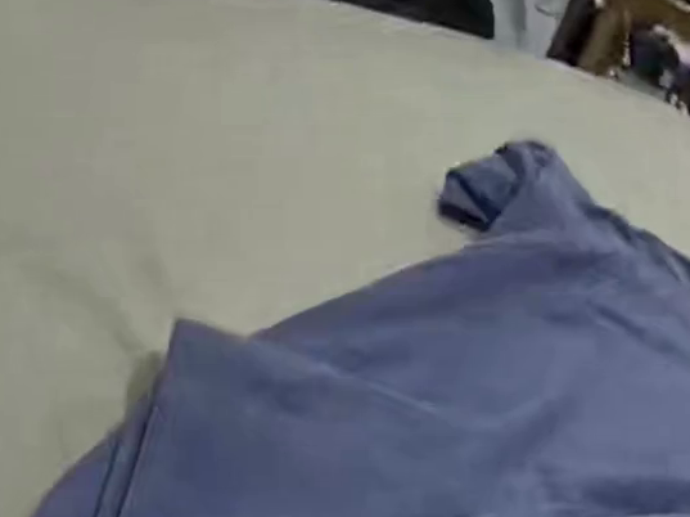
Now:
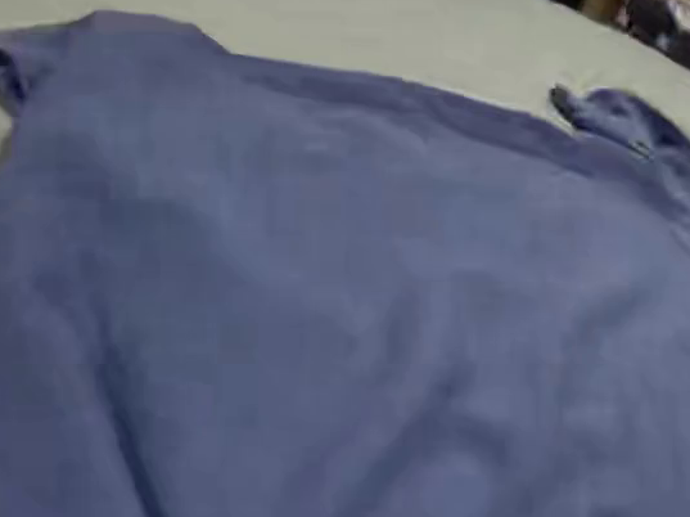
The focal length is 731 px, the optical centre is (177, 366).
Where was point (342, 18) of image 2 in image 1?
[341, 107]
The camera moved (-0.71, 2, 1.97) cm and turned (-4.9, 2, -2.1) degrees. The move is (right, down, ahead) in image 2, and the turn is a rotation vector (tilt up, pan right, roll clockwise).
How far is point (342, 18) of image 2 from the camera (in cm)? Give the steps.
In image 1: (341, 107)
Lens distortion: too large to triangulate
Depth ≈ 50.5 cm
